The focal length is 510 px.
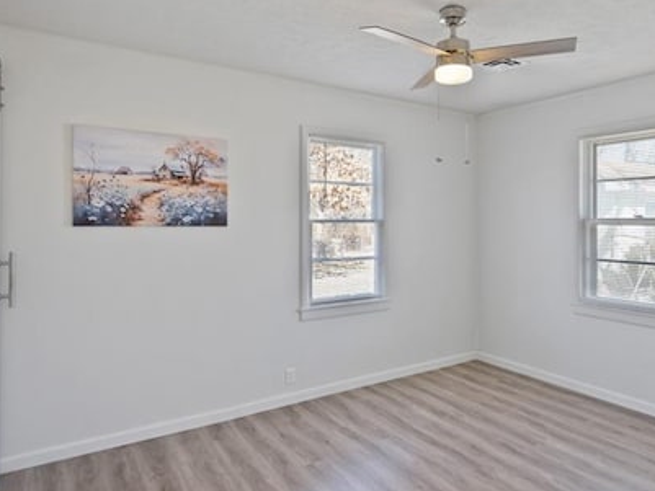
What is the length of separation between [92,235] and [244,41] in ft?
5.02

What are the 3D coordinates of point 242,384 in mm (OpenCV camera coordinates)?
(-610, 1026, 3932)

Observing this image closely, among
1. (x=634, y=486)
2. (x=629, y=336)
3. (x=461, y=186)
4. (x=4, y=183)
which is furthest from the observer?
(x=461, y=186)

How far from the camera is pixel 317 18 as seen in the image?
2.75 metres

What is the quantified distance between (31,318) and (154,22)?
186cm

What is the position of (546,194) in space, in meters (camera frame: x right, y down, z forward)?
(1.97, -0.45, 4.36)

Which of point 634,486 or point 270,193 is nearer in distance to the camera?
point 634,486

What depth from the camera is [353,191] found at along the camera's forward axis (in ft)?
14.6

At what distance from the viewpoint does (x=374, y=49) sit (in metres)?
3.21

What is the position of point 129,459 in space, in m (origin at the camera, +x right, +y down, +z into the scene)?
(-1.17, 1.29, 3.30)

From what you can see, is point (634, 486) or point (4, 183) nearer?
point (634, 486)

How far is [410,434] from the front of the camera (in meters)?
3.47

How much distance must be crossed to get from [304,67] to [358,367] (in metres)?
2.52

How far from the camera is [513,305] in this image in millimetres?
4749

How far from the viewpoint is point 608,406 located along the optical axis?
379cm

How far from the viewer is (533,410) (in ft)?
12.4

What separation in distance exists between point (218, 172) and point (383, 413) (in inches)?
84.8

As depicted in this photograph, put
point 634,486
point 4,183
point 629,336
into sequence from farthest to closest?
point 629,336 → point 4,183 → point 634,486

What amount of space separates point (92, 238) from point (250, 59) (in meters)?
1.55

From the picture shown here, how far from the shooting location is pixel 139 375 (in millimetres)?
3568

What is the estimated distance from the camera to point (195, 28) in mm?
2992

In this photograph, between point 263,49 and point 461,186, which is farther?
point 461,186

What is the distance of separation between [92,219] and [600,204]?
3766mm
